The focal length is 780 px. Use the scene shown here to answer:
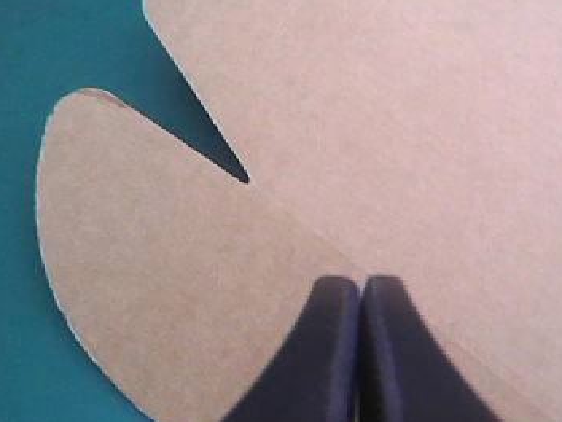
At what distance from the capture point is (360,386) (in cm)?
10.2

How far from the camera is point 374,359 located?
0.096m

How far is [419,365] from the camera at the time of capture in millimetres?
93

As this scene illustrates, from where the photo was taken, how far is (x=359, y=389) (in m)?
0.102

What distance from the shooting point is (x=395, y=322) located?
10.3cm

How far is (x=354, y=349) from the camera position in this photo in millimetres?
99

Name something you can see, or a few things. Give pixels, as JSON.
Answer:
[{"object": "notch", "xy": [223, 158]}]
